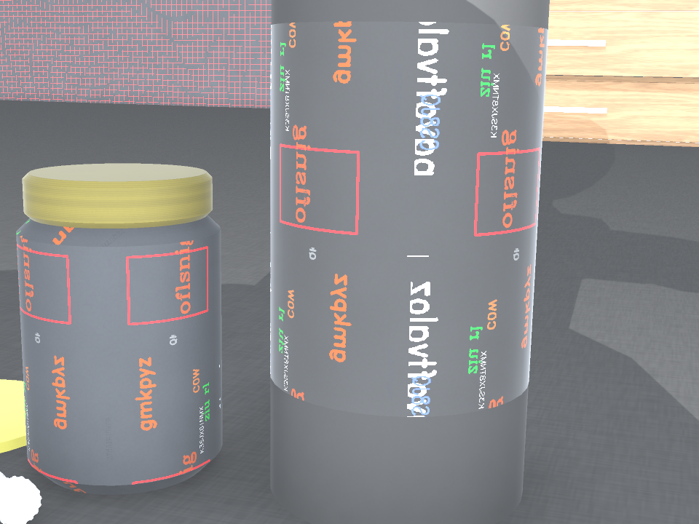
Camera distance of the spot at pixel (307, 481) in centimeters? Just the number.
30.8
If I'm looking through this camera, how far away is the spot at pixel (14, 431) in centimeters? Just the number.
37.2
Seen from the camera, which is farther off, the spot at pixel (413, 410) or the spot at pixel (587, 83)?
spot at pixel (587, 83)
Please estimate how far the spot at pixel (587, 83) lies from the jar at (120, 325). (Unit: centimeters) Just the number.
182.7
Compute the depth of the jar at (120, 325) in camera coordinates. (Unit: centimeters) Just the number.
31.1
